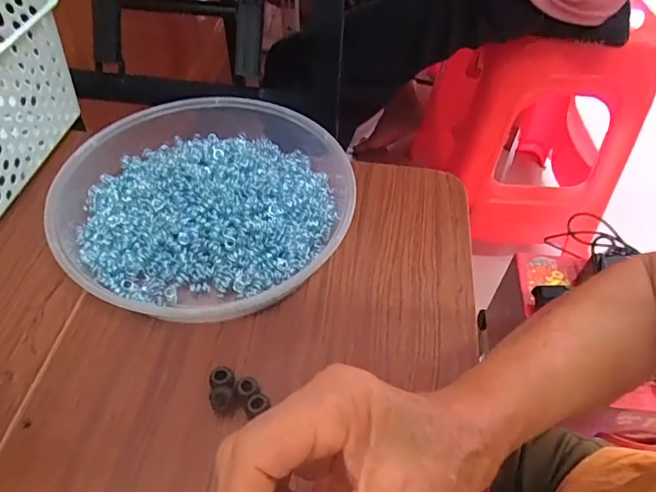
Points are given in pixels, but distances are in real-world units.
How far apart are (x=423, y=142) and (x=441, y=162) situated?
8.2 cm

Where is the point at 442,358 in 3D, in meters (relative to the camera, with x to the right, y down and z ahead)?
(0.077, 0.076, 0.333)

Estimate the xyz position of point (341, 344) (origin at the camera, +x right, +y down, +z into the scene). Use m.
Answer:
(0.009, 0.067, 0.333)

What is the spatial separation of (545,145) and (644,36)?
21.15 inches

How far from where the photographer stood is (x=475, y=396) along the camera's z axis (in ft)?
0.729

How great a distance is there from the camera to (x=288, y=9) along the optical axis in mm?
1672

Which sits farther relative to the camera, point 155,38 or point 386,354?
point 155,38

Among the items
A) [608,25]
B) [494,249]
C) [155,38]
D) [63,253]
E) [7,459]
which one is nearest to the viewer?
[7,459]

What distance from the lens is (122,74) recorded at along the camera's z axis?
0.605 m

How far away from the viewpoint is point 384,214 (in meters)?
0.424

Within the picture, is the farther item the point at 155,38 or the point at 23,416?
the point at 155,38

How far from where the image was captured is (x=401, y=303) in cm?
35.8

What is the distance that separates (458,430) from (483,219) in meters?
0.846

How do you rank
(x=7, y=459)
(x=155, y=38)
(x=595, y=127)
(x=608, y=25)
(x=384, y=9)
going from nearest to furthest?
1. (x=7, y=459)
2. (x=384, y=9)
3. (x=608, y=25)
4. (x=595, y=127)
5. (x=155, y=38)

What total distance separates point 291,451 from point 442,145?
4.078 feet

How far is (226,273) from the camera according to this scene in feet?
1.185

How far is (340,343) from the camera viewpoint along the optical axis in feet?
1.095

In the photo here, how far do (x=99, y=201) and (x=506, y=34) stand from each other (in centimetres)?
65.6

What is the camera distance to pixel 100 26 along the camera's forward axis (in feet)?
1.903

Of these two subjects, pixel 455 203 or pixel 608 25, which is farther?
pixel 608 25

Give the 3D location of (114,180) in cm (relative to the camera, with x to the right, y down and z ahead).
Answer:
(-18.3, -5.6, 41.9)

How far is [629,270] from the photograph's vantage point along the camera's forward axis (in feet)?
1.014

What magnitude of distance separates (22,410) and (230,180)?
0.666 feet
